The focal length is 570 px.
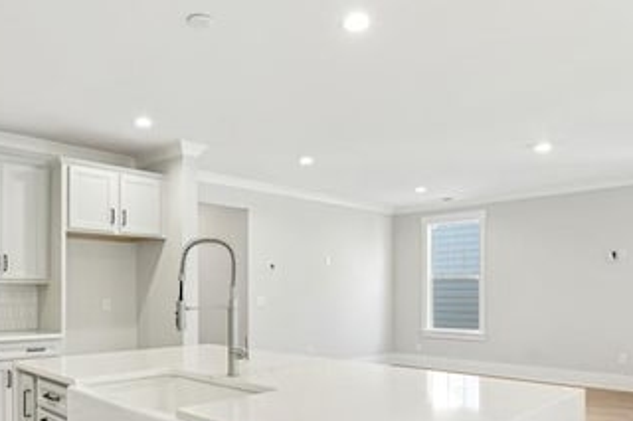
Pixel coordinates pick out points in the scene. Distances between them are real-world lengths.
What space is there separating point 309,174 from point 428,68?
10.8 feet

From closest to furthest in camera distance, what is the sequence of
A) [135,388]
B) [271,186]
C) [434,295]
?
[135,388], [271,186], [434,295]

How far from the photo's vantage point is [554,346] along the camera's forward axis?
7.67m

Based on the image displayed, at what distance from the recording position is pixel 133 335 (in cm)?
548

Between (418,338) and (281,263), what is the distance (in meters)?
2.89

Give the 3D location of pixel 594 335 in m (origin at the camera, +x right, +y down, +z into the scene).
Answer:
(3.45, 1.61, 7.36)

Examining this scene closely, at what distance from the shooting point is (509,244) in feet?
27.2

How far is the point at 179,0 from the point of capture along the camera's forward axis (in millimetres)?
2758

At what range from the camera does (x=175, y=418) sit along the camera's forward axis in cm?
166

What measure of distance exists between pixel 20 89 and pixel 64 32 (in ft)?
3.33

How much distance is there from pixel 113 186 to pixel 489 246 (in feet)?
18.3

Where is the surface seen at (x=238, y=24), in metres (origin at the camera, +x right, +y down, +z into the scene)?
(-0.41, -0.92, 3.01)

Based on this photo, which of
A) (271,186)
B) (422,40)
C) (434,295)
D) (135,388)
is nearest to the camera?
(135,388)

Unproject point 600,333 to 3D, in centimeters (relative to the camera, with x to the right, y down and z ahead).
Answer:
(350, 157, 732)

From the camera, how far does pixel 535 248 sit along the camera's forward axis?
26.3 ft

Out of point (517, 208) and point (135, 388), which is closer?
point (135, 388)

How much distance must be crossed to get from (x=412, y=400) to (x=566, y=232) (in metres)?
6.61

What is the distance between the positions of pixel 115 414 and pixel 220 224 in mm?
5530

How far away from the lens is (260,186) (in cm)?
736

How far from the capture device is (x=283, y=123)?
4.79 m

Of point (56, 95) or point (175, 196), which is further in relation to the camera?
point (175, 196)

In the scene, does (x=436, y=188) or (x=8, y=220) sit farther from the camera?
(x=436, y=188)

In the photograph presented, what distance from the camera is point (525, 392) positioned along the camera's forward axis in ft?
6.49
